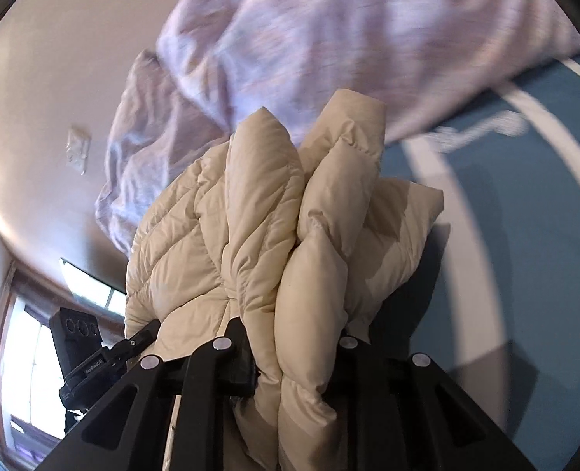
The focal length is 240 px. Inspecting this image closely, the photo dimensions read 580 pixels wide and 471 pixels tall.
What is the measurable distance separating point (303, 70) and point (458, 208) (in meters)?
0.188

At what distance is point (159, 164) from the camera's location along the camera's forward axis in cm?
36.8

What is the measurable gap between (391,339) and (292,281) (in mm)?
107

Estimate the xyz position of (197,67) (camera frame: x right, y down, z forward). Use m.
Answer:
(-0.114, -0.212, 0.230)

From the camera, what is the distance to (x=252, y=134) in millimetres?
100

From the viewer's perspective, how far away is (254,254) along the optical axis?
85 mm

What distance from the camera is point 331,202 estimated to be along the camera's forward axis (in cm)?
8.5

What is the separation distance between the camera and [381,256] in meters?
0.108

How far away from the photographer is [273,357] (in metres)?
0.073

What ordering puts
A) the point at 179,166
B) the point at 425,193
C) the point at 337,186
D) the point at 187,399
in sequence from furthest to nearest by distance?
1. the point at 179,166
2. the point at 425,193
3. the point at 337,186
4. the point at 187,399

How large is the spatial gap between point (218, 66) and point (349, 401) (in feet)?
1.029

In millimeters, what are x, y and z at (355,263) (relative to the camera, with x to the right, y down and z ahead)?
(29, 12, 103)

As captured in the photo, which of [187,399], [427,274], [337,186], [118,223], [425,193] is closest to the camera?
[187,399]

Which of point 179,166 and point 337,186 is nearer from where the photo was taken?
point 337,186

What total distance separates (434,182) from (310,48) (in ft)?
0.546

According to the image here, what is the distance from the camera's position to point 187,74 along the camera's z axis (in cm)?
24.1

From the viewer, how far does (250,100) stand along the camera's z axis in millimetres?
252

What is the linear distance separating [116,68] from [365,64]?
1.572ft

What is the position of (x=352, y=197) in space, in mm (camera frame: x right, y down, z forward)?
(24, -15, 90)

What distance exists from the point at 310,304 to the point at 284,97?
0.767 ft

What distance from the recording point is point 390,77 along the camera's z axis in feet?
0.584

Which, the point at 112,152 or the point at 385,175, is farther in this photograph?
the point at 112,152

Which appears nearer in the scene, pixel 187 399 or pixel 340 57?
pixel 187 399
